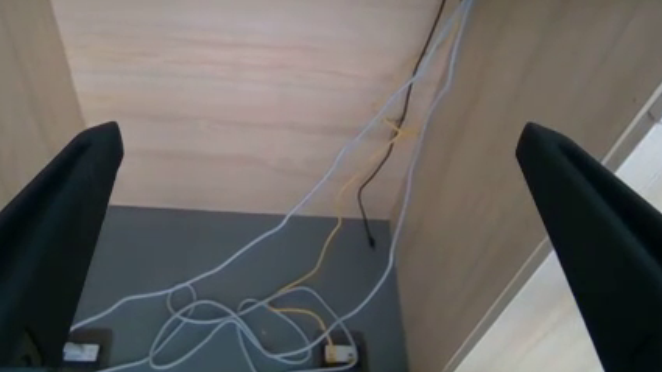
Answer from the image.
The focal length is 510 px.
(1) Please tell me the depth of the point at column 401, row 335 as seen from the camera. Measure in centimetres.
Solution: 121.0
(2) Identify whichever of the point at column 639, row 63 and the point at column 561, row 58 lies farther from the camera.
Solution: point at column 561, row 58
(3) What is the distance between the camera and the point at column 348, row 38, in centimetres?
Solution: 97.9
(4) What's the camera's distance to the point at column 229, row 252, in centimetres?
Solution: 126.7
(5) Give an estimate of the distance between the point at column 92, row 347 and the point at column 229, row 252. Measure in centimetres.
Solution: 35.8
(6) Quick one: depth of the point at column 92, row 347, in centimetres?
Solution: 108.3
